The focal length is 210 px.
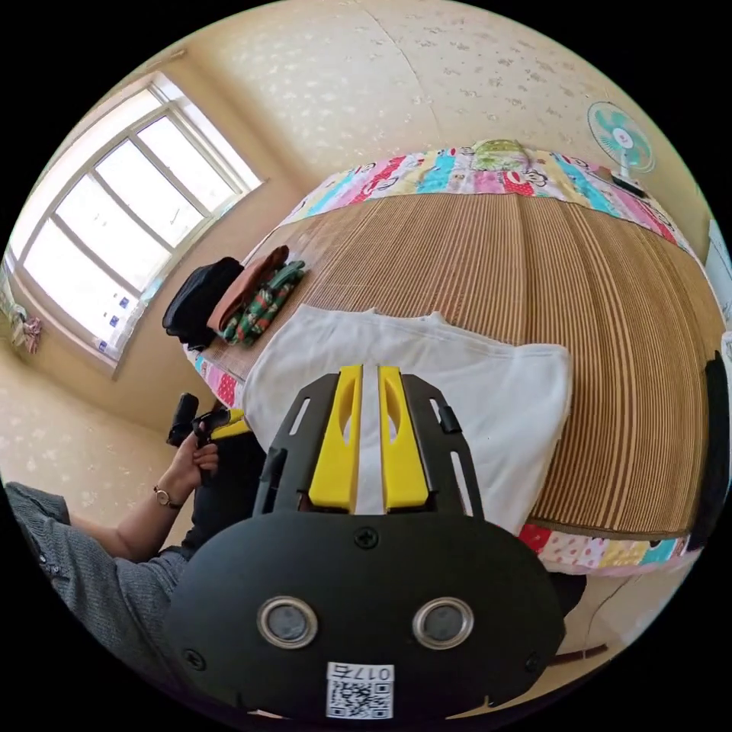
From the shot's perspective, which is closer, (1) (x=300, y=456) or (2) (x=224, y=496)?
(1) (x=300, y=456)

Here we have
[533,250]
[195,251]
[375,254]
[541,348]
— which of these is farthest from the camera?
[195,251]

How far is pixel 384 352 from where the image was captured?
0.293 metres

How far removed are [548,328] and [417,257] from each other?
267mm

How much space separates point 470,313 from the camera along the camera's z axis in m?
0.277

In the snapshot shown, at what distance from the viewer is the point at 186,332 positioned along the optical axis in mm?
551

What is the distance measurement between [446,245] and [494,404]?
327 millimetres

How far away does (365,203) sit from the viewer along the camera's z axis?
1.976 ft

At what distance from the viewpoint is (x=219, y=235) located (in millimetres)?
1000

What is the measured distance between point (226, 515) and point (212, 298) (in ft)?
2.021

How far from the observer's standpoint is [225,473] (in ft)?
1.093

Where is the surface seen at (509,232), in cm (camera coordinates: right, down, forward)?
(28.9, -28.4, 30.9)

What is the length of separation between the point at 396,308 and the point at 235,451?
16.02 inches

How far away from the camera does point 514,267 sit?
27.4cm

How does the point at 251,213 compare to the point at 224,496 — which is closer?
the point at 224,496

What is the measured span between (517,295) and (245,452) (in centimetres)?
55.1

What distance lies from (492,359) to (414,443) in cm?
20.9

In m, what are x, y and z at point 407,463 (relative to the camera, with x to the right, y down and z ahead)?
(0.015, 0.031, 0.069)

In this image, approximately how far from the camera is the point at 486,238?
32.6cm

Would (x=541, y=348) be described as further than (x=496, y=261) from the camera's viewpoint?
No

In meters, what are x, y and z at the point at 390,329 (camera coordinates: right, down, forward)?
(0.037, -0.066, 0.302)

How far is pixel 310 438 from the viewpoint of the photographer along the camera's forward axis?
3.06 inches

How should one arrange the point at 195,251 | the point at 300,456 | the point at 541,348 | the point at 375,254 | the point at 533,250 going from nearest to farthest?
the point at 300,456
the point at 541,348
the point at 533,250
the point at 375,254
the point at 195,251
